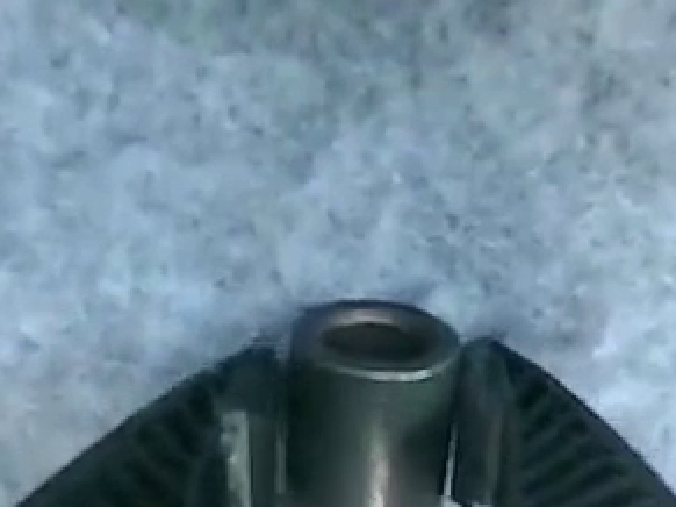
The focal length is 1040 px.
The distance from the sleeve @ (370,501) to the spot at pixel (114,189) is 42 millimeters.
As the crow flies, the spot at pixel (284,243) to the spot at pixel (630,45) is 42 millimeters.
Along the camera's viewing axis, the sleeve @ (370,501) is 111 millimeters out.
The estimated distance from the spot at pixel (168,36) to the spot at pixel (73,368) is 40 millimeters.
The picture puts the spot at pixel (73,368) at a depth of 121 millimeters.
